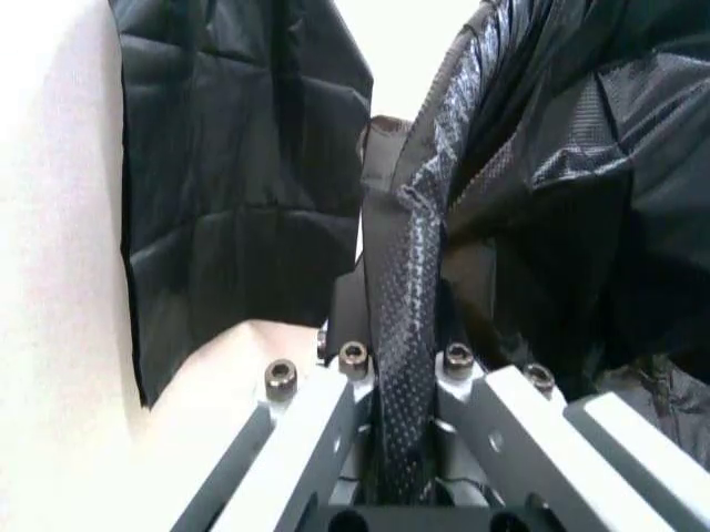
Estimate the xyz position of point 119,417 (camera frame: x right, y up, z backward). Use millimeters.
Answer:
(-246, -117, -375)

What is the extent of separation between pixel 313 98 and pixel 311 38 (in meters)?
0.046

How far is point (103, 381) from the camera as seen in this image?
356 millimetres

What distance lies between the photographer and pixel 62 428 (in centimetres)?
33.9

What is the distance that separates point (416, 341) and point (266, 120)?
349 mm

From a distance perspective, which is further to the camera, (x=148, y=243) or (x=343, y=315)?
(x=148, y=243)

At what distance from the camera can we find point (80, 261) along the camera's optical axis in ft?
1.029

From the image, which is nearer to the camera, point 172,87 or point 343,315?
point 343,315

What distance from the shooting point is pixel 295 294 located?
1.523 feet

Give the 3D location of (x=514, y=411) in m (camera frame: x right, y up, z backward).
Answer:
(0.032, -0.021, -0.072)

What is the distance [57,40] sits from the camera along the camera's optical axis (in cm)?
26.7

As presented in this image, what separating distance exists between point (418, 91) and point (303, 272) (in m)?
0.292

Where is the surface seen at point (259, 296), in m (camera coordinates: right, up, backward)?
(-0.119, -0.026, -0.455)

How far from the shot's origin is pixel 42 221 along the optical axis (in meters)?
0.287

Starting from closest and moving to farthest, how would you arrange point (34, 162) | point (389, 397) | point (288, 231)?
point (389, 397), point (34, 162), point (288, 231)

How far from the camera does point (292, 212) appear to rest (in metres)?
0.434

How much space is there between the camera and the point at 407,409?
0.090 metres

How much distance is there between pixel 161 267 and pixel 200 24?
16.3 cm

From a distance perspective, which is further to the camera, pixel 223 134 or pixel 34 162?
pixel 223 134

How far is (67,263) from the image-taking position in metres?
0.307

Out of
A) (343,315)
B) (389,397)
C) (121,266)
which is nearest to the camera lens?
(389,397)

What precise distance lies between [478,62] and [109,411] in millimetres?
417

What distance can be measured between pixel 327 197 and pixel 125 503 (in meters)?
0.350
